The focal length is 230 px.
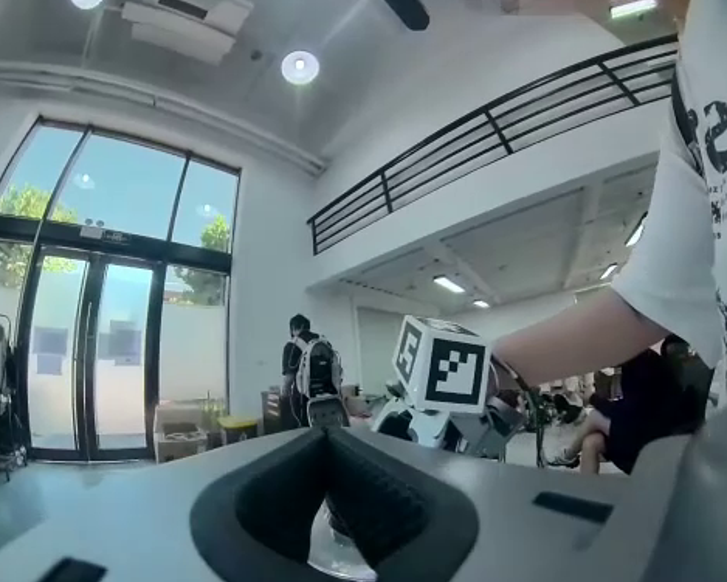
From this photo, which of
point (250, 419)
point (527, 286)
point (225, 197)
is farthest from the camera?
point (527, 286)

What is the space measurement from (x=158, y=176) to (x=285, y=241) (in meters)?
2.450

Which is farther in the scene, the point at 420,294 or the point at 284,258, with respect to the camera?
the point at 420,294

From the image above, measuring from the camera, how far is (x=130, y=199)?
7.702 feet

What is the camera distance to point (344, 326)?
185.33 inches

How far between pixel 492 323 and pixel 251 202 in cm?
706.8

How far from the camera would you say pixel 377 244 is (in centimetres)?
343.8

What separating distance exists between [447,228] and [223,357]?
349.4 cm

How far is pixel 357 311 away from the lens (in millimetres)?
5145

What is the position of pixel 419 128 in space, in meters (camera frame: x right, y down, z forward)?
(0.945, -2.586, 3.419)

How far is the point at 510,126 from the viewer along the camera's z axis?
2.439 m

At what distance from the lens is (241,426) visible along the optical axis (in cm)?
227.8

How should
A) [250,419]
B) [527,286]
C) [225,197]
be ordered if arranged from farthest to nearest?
[527,286]
[225,197]
[250,419]

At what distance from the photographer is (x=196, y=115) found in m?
2.845

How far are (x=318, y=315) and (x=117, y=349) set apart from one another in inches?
126.48

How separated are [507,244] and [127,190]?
5896 millimetres

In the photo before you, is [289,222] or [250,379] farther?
[289,222]

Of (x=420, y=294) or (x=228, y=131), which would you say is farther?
(x=420, y=294)

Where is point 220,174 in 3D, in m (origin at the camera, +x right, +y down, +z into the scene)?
(-2.530, -2.218, 3.642)

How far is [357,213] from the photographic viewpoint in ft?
13.319

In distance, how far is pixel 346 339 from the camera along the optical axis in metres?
4.660

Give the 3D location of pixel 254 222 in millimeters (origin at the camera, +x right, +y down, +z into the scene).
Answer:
(-1812, -1201, 3684)

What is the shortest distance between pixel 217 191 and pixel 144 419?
12.304ft
